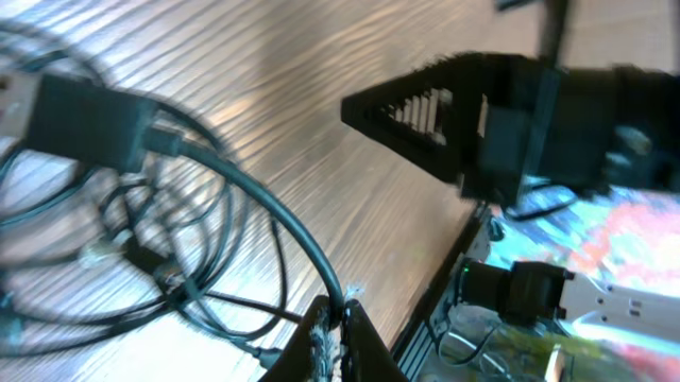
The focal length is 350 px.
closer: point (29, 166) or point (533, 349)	point (29, 166)
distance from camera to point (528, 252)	117.7 cm
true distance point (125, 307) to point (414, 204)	33.7 cm
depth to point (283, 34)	28.3 cm
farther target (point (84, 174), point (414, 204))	point (414, 204)
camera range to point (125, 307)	21.9 cm
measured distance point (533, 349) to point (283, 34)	152.8 cm
